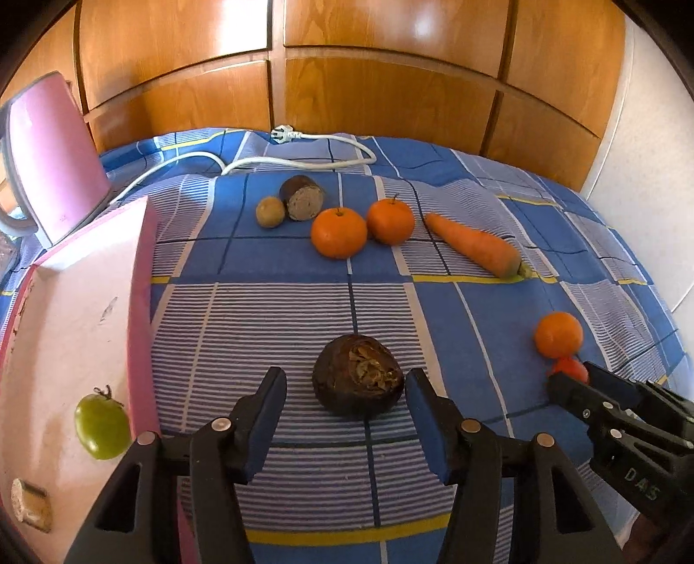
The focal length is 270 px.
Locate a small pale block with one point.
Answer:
[31,510]

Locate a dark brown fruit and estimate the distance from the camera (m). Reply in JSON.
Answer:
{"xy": [358, 382], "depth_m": 0.112}

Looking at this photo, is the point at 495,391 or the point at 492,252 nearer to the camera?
the point at 495,391

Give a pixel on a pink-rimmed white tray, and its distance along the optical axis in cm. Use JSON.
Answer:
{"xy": [139, 277], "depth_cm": 13.7}

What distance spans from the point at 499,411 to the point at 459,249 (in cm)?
13.6

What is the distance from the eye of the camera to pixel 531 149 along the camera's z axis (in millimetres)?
392

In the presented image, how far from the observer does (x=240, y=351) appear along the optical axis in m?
0.139

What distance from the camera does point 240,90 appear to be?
11.49 inches

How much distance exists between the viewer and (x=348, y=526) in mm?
85

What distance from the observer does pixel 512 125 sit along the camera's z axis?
0.355 meters

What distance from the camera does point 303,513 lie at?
8.8 cm

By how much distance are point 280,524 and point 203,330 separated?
115 mm

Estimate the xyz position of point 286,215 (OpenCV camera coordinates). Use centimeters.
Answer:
(-5.0, -7.5, 21.9)

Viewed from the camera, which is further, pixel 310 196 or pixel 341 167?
pixel 341 167

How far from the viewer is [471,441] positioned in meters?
0.066

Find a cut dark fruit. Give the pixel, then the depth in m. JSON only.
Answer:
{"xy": [302, 198], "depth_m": 0.208}

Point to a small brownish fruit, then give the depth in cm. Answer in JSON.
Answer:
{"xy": [270, 211], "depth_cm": 20.3}

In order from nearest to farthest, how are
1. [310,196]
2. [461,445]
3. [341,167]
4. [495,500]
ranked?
[495,500], [461,445], [310,196], [341,167]

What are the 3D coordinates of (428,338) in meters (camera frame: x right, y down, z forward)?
(0.050, 0.022, 0.154)

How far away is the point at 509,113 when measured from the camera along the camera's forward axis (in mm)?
337

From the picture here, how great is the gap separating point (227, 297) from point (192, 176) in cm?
17.5

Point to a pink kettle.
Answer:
(52, 155)

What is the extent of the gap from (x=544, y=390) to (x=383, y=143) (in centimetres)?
38.2
